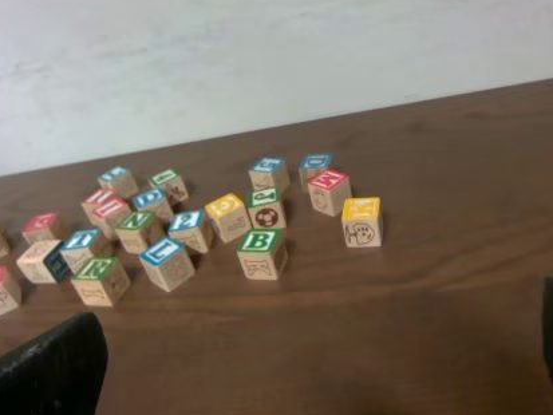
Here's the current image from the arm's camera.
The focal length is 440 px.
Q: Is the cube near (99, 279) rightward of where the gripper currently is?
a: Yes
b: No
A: b
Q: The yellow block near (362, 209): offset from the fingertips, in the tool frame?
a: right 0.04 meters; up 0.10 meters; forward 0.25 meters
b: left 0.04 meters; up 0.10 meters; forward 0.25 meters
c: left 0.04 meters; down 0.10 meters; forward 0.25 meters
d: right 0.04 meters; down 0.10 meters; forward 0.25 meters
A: d
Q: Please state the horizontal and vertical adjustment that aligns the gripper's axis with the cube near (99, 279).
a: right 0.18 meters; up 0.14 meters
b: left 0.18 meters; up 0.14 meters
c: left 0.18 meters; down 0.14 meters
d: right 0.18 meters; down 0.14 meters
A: c
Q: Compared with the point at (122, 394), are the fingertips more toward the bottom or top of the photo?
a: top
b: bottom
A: a
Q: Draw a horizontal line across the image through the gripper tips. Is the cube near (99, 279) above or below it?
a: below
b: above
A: b
